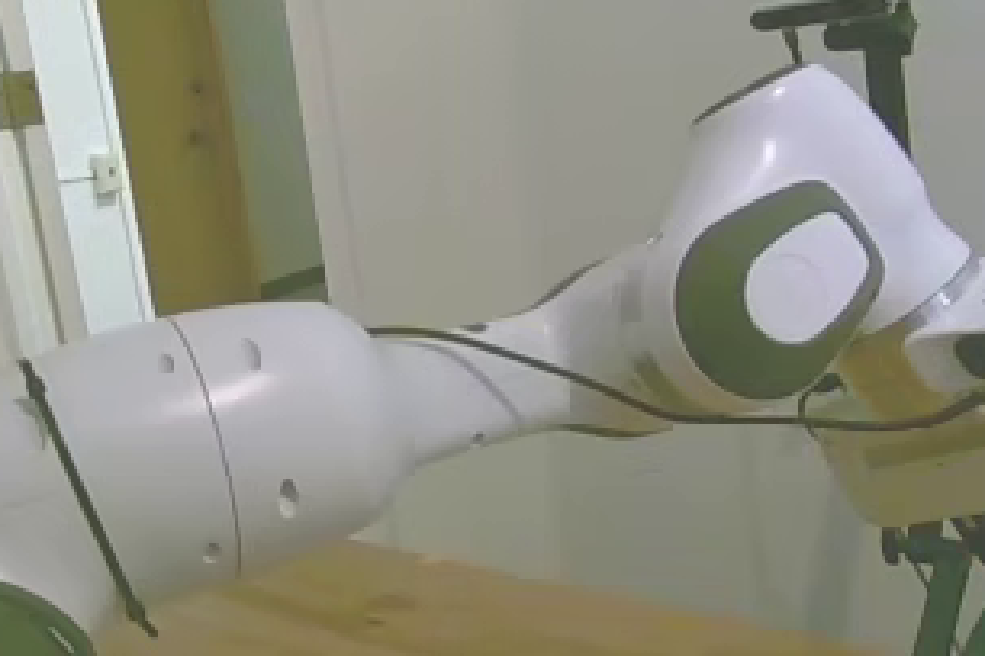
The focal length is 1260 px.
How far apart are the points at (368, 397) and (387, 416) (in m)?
0.017
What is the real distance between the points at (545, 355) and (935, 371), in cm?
18.6
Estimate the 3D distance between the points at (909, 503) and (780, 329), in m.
0.199
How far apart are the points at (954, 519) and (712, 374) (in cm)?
21.9
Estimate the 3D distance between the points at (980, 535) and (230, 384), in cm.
43.3
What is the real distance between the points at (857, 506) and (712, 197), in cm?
24.1
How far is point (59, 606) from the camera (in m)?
0.445
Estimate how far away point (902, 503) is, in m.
0.690
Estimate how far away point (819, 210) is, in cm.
56.1
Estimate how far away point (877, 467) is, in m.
0.689
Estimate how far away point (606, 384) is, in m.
0.623
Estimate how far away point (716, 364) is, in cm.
55.0
